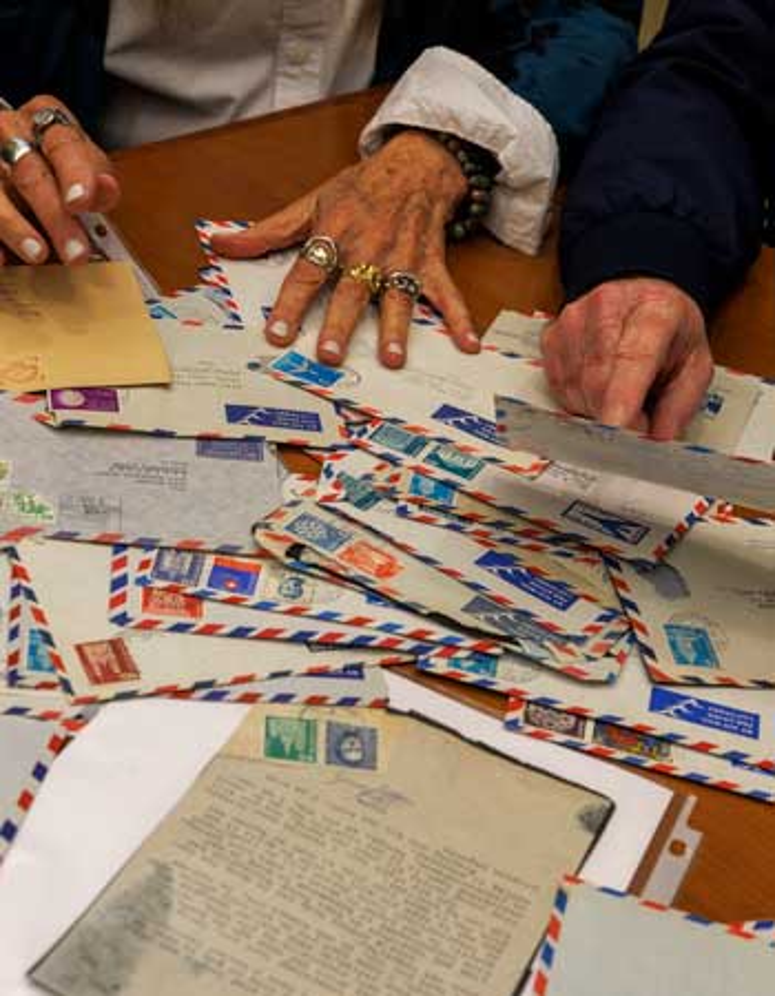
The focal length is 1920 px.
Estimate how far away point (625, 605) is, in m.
0.831
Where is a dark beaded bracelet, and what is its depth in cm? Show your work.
Location: (474, 180)
Opposite edges: (468, 142), (472, 233)
Apparent span = √((472 − 468)² + (233 − 142)²) = 91 px
True span ≈ 5.2 cm
Distance = focal length × true span / apparent span = 1920 × 5.2 / 91 = 109.7 cm
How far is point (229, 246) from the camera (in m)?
1.026
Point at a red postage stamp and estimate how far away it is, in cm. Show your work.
Location: (107, 662)
Opposite edges: (76, 651), (138, 671)
Apparent span = √((138 − 76)² + (671 − 651)²) = 65 px
True span ≈ 2.6 cm
Distance = focal length × true span / apparent span = 1920 × 2.6 / 65 = 76.8 cm
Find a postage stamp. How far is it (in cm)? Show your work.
Location: (632, 742)
Opposite edges: (592, 729), (672, 753)
Apparent span = √((672 − 592)² + (753 − 729)²) = 84 px
True span ≈ 3.4 cm
Distance = focal length × true span / apparent span = 1920 × 3.4 / 84 = 77.7 cm
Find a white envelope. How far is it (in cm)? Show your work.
Location: (138, 651)
Opposite edges: (27, 594), (368, 656)
Apparent span = √((368 − 27)² + (656 − 594)²) = 347 px
True span ≈ 14.0 cm
Distance = focal length × true span / apparent span = 1920 × 14.0 / 347 = 77.5 cm
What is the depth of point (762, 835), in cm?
75.4
